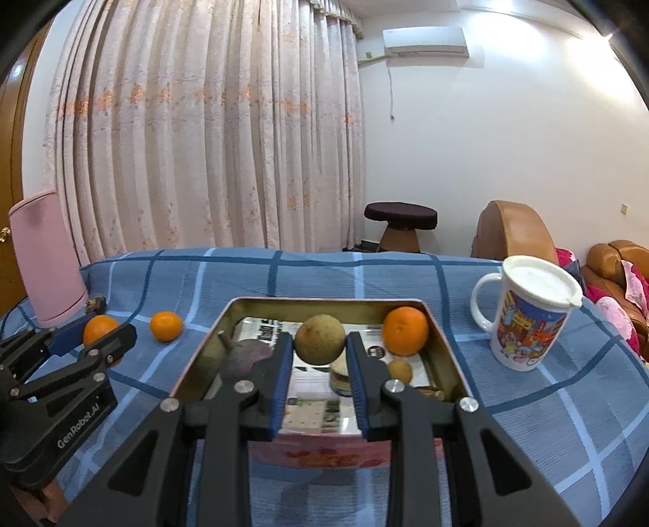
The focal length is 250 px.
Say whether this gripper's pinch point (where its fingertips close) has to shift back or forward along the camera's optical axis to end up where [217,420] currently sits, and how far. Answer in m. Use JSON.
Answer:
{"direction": "back", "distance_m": 0.068}

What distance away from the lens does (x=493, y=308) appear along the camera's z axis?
256mm

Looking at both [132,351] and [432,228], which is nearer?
[132,351]

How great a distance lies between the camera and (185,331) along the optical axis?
0.27m

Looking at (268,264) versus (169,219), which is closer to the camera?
(268,264)

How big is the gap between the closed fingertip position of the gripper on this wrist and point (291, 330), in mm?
142

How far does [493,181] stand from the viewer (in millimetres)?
1701

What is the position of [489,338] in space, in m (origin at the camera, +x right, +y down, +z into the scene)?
(0.208, 0.073, 0.240)

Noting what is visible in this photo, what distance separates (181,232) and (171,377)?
1120 millimetres

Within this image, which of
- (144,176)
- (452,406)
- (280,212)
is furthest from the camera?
(280,212)

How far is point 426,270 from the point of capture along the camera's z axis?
290 millimetres

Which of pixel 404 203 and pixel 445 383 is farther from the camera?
pixel 404 203

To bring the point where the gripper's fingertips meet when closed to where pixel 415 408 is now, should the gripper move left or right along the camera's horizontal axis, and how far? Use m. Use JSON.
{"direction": "right", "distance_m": 0.030}

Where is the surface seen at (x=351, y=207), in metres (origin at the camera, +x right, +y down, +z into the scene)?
(0.333, -0.671, 2.307)

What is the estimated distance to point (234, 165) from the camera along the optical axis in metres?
1.24

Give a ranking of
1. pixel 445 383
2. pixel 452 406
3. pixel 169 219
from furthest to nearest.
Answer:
pixel 169 219 → pixel 445 383 → pixel 452 406

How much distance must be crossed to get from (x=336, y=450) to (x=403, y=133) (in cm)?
255.5

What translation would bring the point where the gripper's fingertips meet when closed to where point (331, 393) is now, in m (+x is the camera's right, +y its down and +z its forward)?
(0.011, 0.062, 0.066)

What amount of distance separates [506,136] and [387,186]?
1347 millimetres

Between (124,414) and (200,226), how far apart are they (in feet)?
3.86

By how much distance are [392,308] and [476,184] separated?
2.28 metres

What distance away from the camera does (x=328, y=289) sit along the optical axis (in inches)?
11.60

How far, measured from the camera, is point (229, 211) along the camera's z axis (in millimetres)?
1319

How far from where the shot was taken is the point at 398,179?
225.4cm

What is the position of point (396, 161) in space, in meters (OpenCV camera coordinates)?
(0.787, -1.152, 2.187)

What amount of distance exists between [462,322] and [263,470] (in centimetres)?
26.2

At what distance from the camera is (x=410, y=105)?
6.022 ft
